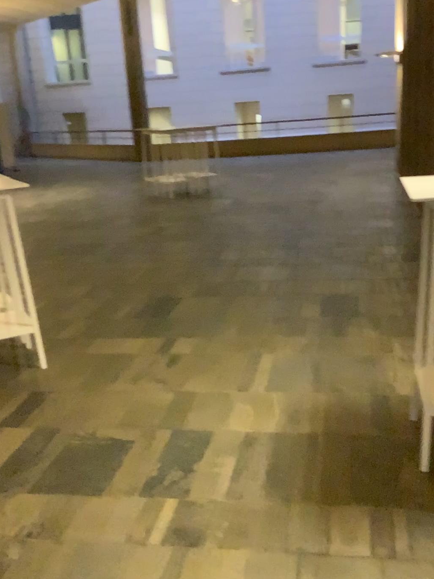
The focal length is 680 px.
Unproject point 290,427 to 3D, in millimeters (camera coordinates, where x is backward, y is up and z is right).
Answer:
(-3360, -686, 365)

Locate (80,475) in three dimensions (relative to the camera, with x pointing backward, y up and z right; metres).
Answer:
(-3.05, -0.83, -0.61)

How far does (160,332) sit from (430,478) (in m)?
2.47

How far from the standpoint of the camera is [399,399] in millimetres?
3586

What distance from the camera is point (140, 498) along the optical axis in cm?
285

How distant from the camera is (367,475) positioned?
2.88 meters

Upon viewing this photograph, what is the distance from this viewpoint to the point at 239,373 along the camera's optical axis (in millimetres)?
4056

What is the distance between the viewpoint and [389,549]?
2410 mm

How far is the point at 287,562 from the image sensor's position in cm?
238

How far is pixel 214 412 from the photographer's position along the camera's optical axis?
11.8 feet

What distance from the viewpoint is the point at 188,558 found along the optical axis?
244 centimetres

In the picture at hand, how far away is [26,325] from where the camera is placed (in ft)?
14.3

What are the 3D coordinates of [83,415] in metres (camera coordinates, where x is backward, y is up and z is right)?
(-3.66, -0.67, -0.71)
